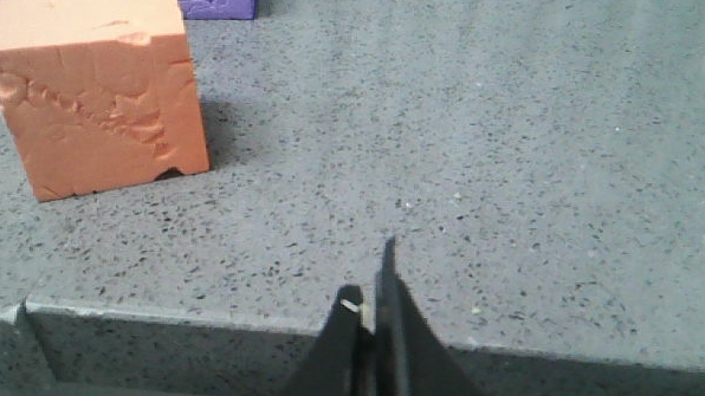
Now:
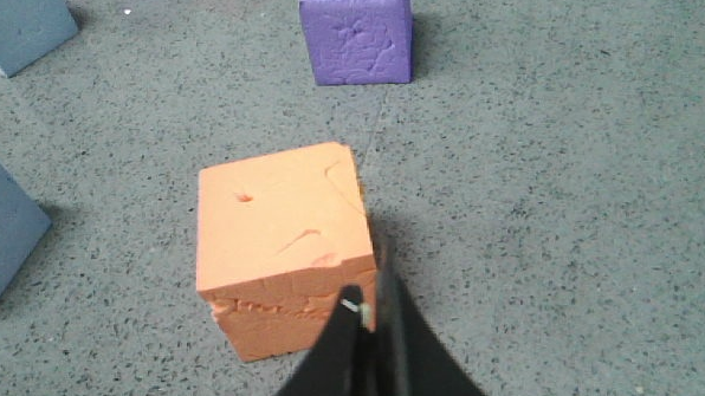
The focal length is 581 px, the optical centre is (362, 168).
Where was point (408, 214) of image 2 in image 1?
[242, 97]
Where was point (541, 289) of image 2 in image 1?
[368, 139]
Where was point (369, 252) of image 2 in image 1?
[182, 32]
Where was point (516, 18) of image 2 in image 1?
out of view
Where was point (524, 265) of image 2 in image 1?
[353, 126]
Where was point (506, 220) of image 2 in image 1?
[339, 100]
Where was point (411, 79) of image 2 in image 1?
[253, 17]
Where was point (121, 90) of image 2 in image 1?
out of view
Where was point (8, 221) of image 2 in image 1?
out of view
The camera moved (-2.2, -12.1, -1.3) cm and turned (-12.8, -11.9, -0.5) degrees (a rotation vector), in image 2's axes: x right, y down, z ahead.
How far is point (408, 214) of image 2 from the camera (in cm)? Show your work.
Match in image 1: (242, 97)
Lens distortion: small
Without the rotation = (242, 97) rotated by (12.8, 11.9, 0.5) degrees = (363, -39)
Parallax in y = -39 - 214 = -253 px
Pixels from centre = -39 - 168 = -207 px
Depth = (focal length * move down - pixels from centre * move ahead) / parallax = (581 * (-12.1) - (-207) * (-1.3)) / (-253) = (-7030.1 - 269.1) / (-253) = -7299.2 / (-253) = 28.9 cm
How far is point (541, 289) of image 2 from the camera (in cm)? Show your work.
Match in image 1: (368, 139)
Lens distortion: small
Without the rotation = (368, 139) rotated by (12.8, 11.9, 0.5) degrees = (495, 3)
Parallax in y = 3 - 289 = -286 px
Pixels from centre = 3 - 168 = -165 px
Depth = (focal length * move down - pixels from centre * move ahead) / parallax = (581 * (-12.1) - (-165) * (-1.3)) / (-286) = (-7030.1 - 214.5) / (-286) = -7244.6 / (-286) = 25.3 cm
